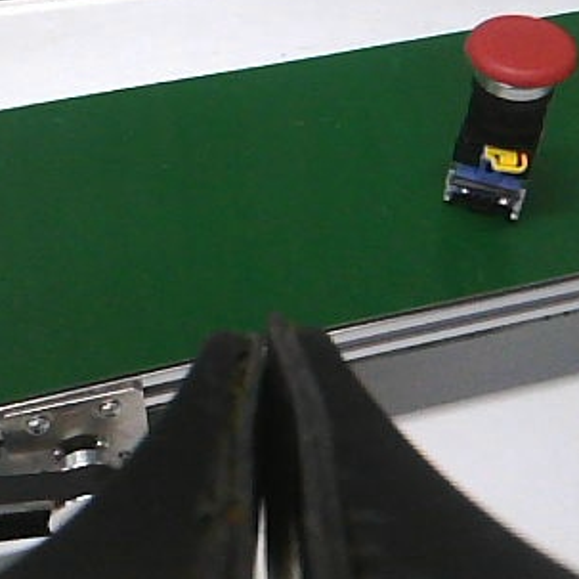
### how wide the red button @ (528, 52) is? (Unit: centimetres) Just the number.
3.7

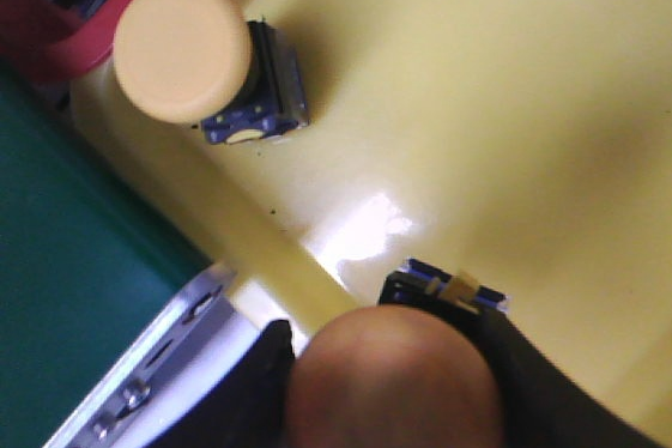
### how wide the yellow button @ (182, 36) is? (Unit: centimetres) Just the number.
3.9

